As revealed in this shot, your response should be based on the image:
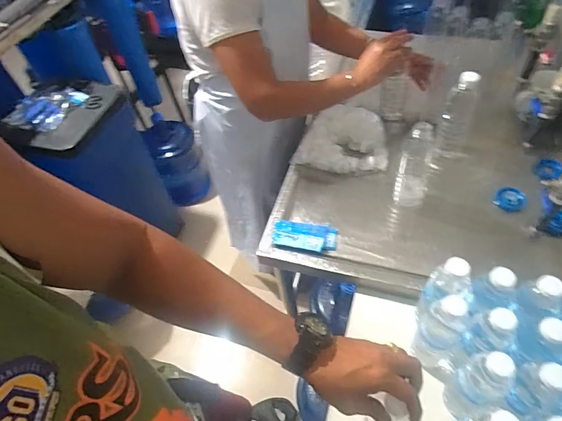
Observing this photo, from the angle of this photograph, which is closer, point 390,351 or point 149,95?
point 390,351

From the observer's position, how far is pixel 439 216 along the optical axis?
84.4 centimetres

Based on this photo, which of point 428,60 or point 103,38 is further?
point 103,38

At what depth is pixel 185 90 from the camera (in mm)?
1173

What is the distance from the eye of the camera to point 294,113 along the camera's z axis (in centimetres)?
88.2

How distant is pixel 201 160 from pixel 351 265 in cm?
135.7

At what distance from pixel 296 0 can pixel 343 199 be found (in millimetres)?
479

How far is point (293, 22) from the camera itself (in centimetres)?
93.4

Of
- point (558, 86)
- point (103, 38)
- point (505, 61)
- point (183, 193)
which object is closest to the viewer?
point (558, 86)

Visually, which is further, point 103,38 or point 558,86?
point 103,38

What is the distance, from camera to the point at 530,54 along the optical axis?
996 mm

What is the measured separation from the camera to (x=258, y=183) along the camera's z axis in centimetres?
116.7

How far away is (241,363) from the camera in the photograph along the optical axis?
1592 millimetres

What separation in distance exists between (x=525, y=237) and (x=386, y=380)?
1.709 feet

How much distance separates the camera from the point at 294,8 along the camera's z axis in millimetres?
921

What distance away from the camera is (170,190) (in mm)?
2145

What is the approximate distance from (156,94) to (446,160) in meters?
1.485

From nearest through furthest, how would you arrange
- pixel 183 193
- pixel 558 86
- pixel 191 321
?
pixel 191 321, pixel 558 86, pixel 183 193

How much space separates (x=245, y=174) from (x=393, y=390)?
818mm

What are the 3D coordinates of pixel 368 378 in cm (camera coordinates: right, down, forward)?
(10.1, 19.3, 44.6)

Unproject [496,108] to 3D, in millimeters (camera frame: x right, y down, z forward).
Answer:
(660, -314, 1178)

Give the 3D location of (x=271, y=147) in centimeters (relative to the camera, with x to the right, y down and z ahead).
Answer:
(-2.6, -17.3, 108.0)

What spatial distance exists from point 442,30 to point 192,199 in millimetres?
1651
